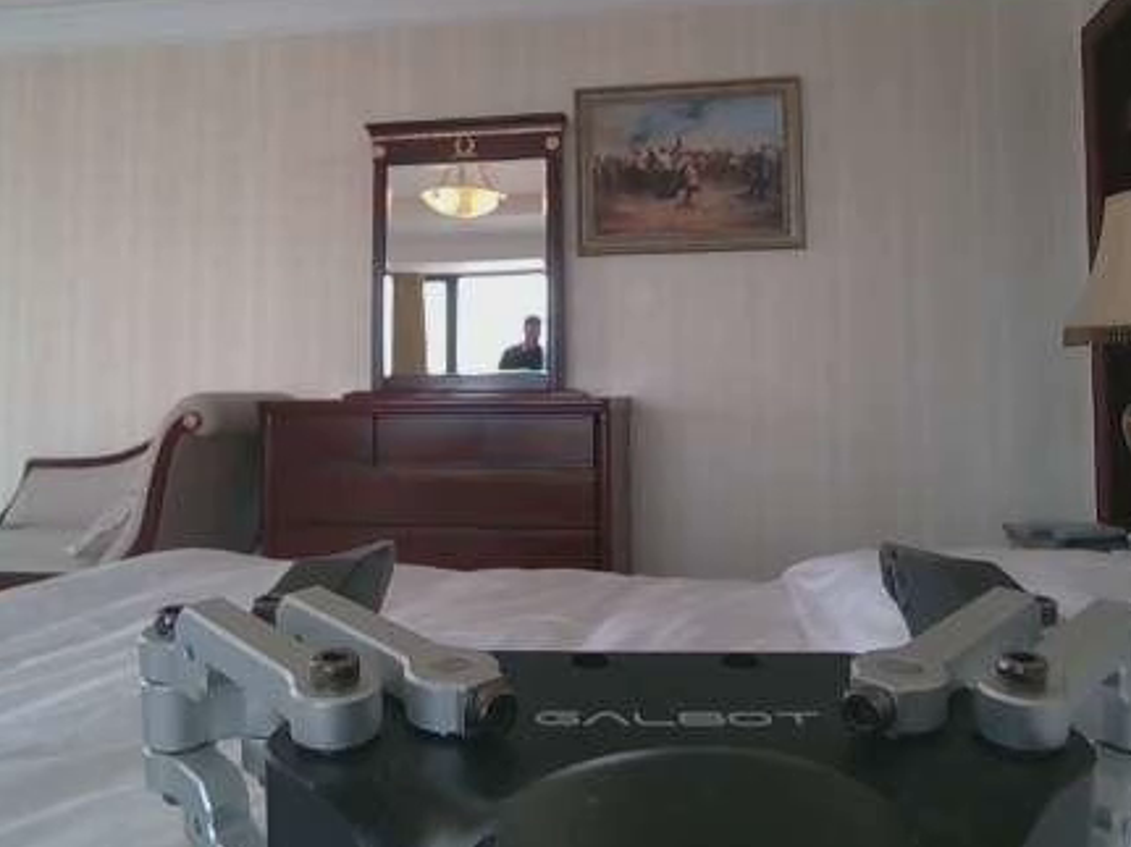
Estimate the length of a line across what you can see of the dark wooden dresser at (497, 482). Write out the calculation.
True size ≈ 114.6 cm
Edges: (263, 482), (625, 482)
Apparent size = 625 − 263 = 362 px
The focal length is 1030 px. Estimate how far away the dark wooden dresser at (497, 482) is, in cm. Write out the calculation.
Depth = focal length × true size / apparent size = 1030 × 114.6 / 362 = 326.1 cm
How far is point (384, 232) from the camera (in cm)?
367.9
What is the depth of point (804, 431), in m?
3.449
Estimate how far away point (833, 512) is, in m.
3.413
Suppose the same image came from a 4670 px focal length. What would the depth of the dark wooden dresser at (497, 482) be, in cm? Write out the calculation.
Depth = focal length × true size / apparent size = 4670 × 114.6 / 362 = 1478.4 cm
